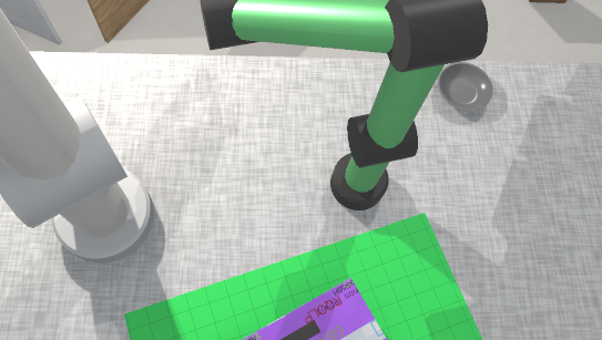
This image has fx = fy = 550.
Depth of the bowl at (465, 86) from the viewer, in mm? No need to be exact. Say it as you would aloud.
=> eight hundred one millimetres
Depth reading at pixel (369, 188), in mm? No need to be exact. Say it as you would aloud.
=> six hundred ninety-one millimetres
the depth at pixel (203, 155), in mm? No need to be exact. Say it as you would aloud.
=> seven hundred thirty-five millimetres
Which of these is closer to the viewer: pixel (83, 217) or pixel (588, 213)?
=> pixel (83, 217)
how far away is pixel (104, 122) from the bowl at (465, 86)
I need it in mm. No need to be exact. Say it as you would aloud.
=> five hundred sixteen millimetres
Give the range difference of pixel (104, 122) relative to pixel (227, 3). I need it in mm. No need to be exact. Say it as you would aloud.
=> two hundred twenty-six millimetres
